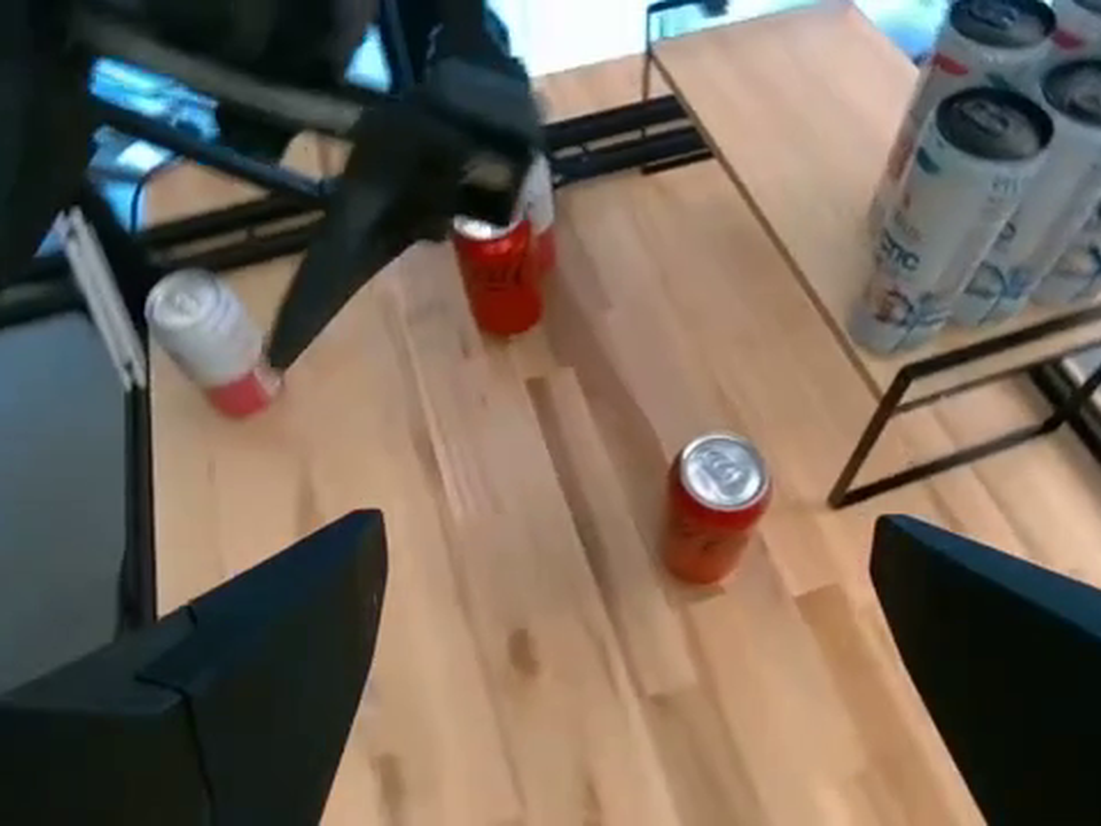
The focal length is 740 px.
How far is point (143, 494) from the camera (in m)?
0.60
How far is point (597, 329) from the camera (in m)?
0.67
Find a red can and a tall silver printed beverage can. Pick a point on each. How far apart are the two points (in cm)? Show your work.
Red can: at (719, 469), depth ≈ 45.6 cm
Tall silver printed beverage can: at (989, 129), depth ≈ 34.5 cm
Offset across the image ≈ 19.9 cm
Depth offset = 45.6 − 34.5 = 11.1 cm
Distance = √(offset across the image² + depth offset²) = √(19.9² + 11.1²) = 22.8 cm
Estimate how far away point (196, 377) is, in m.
0.58
